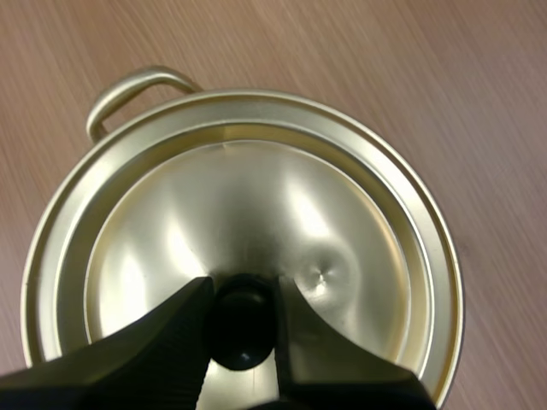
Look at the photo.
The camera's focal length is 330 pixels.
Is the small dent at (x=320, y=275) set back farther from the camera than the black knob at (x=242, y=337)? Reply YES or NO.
YES.

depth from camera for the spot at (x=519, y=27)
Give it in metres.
The depth is 0.203 metres.

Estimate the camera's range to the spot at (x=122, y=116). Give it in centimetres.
Somewhere near 23.1 centimetres.

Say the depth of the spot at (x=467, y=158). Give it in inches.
The depth is 8.0 inches.

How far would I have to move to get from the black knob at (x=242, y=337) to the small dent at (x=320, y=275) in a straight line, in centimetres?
I get 4.8 centimetres.

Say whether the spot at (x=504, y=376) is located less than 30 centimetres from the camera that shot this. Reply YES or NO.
YES.

